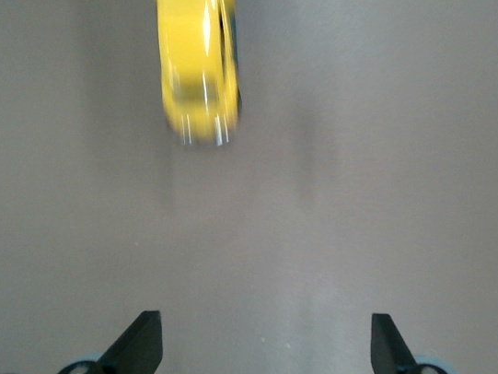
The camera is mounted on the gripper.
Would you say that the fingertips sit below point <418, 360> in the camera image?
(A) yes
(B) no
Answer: (B) no
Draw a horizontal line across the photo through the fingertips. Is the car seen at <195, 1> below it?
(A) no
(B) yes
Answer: (A) no
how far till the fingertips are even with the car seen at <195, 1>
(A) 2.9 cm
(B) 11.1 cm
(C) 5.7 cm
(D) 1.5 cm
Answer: (D) 1.5 cm
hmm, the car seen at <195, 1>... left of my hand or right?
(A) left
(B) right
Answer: (A) left
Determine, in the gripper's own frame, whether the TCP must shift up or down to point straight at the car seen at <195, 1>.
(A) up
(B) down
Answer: (A) up
